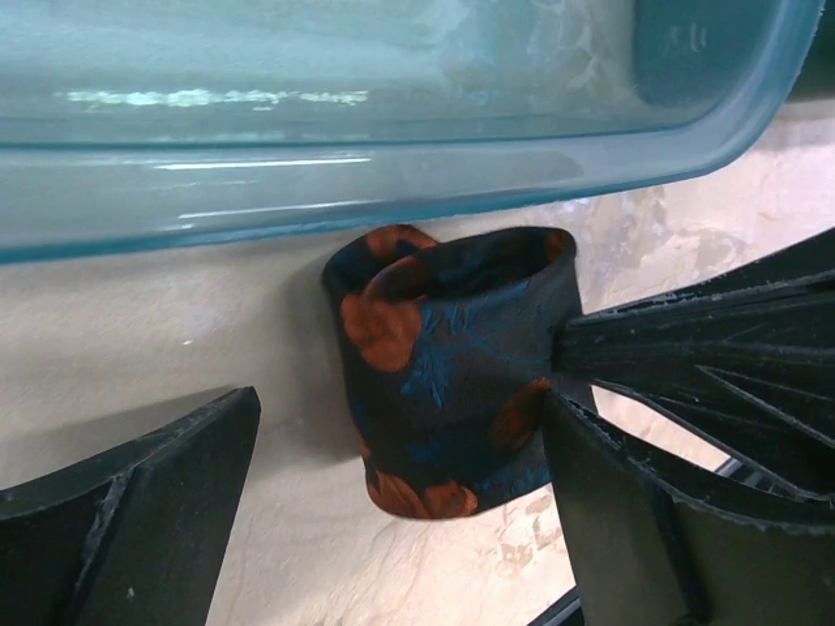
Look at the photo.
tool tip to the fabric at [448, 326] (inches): 1.4
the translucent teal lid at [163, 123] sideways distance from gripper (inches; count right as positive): -2.3
